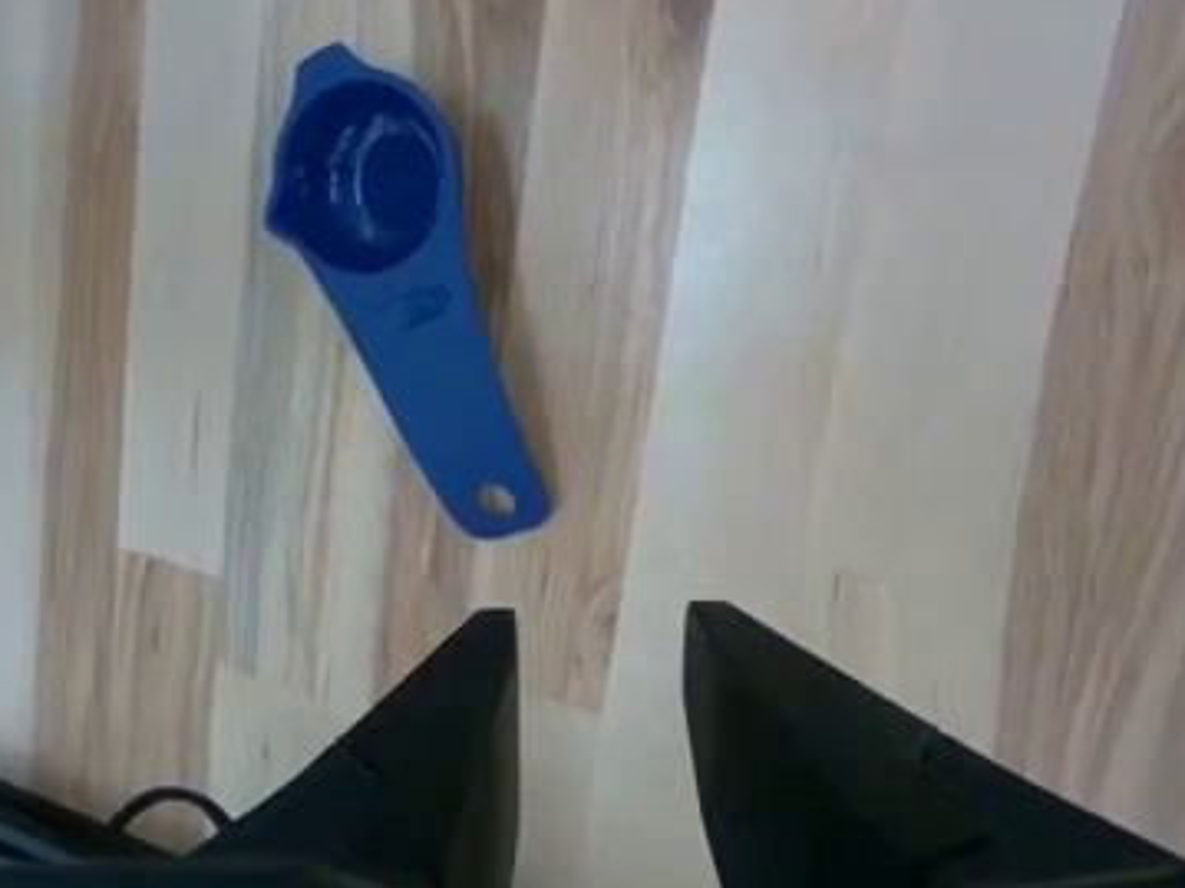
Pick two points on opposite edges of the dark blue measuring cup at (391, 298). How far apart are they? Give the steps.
True span ≈ 12.3 cm
Edges: (327, 50), (446, 511)
Span in pixels = √((446 - 327)² + (511 - 50)²) = 476 px
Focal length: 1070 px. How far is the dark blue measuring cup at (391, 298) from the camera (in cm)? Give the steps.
Depth = focal length · true span / span in pixels = 1070 · 12.3 / 476 = 27.6 cm
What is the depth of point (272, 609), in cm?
33.4
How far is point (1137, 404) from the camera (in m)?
0.229
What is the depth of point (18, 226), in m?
0.356
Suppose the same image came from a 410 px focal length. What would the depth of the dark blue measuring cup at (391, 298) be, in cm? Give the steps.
Depth = focal length · true span / span in pixels = 410 · 12.3 / 476 = 10.6 cm
